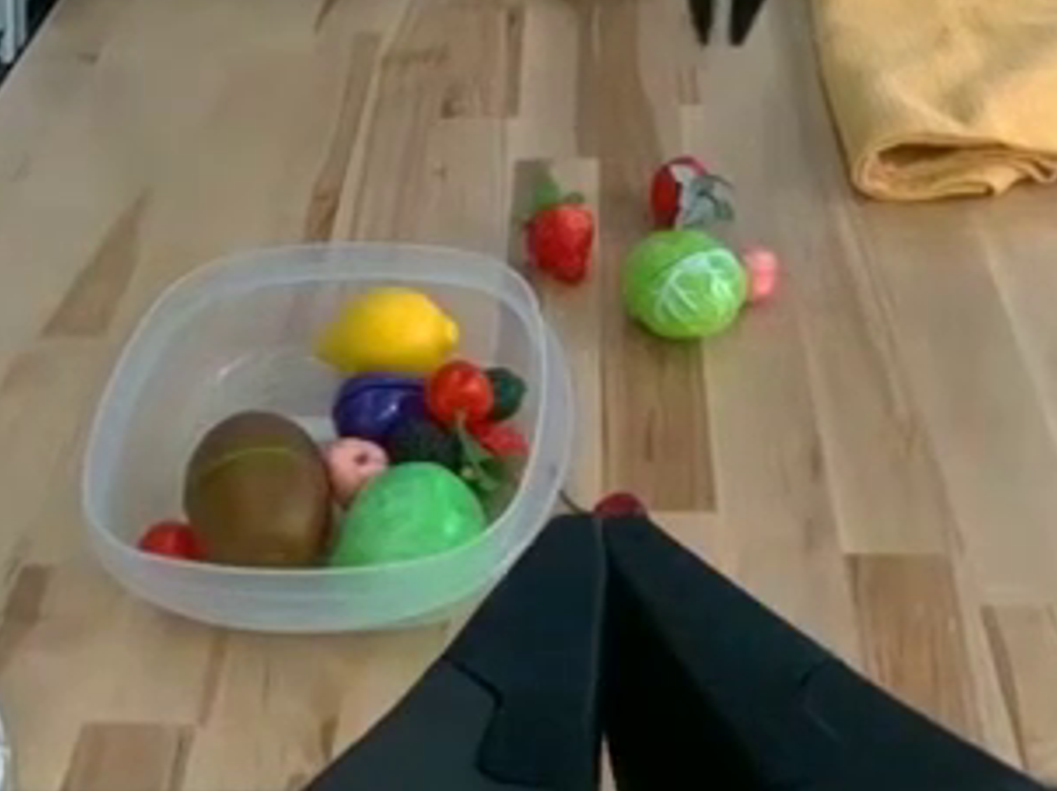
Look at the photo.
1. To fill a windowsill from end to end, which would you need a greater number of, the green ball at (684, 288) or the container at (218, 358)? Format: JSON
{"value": "the green ball"}
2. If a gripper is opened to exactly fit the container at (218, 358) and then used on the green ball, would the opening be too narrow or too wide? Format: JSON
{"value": "too wide"}
